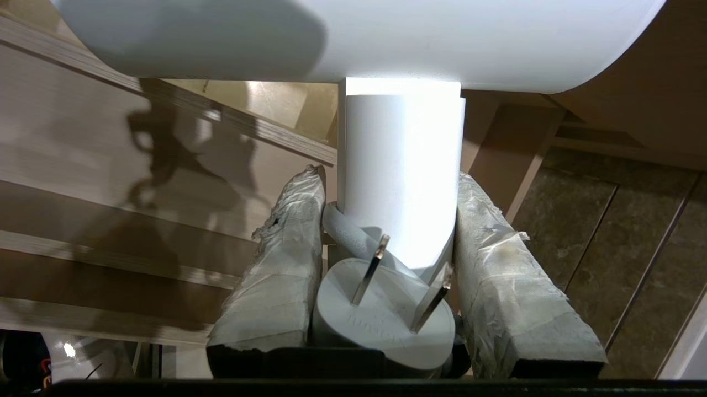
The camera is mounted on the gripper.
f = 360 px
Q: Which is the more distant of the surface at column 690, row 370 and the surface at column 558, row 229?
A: the surface at column 558, row 229
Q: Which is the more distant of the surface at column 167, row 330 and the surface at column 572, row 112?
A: the surface at column 572, row 112
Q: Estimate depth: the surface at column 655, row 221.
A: roughly 46.2 centimetres
